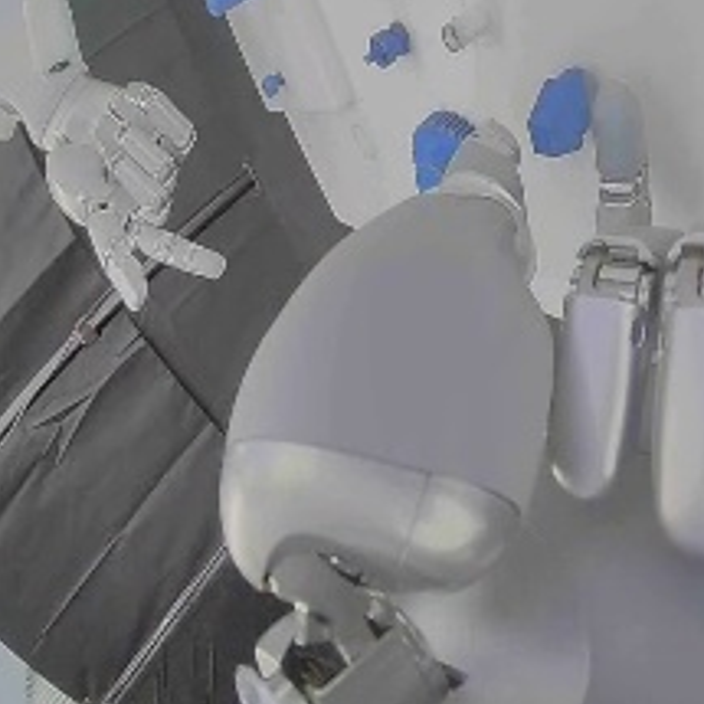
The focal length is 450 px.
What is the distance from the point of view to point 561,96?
11.0 cm

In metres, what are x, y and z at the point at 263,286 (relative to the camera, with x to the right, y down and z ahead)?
(-0.235, -0.129, 1.208)

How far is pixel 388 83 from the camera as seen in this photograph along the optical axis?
0.22 meters

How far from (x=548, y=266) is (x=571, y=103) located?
4.00 inches

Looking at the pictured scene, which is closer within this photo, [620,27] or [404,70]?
[620,27]

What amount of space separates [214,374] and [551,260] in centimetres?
110.6

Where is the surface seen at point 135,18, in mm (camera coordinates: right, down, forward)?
(-611, -611, 1001)

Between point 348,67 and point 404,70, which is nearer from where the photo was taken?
point 404,70

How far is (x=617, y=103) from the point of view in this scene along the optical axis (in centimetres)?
10.0

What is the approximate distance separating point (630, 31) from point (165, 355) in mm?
1172

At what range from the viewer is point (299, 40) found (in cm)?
25.3

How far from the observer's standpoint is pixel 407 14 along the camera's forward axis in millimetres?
174

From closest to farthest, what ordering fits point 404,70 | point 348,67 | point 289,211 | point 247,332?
point 404,70 < point 348,67 < point 289,211 < point 247,332

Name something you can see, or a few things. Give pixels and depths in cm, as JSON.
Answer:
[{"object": "small blue peg", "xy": [561, 109], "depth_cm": 11.0}]

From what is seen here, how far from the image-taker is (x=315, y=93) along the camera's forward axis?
0.28m

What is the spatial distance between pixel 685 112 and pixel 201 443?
4.389 feet

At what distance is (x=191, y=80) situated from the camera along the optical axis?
1.10 metres

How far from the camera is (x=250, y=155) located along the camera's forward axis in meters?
0.70
